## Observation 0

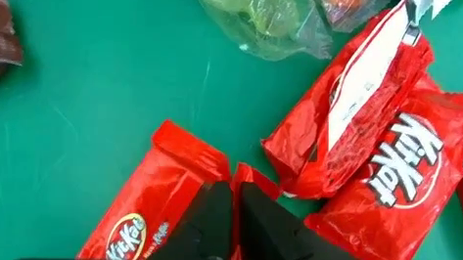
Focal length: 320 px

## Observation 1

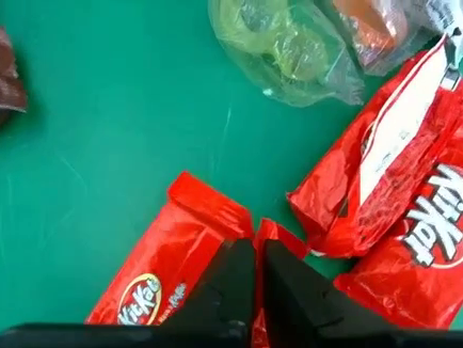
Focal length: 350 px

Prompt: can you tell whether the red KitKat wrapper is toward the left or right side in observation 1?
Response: right

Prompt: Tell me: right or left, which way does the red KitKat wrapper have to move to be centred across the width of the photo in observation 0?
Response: left

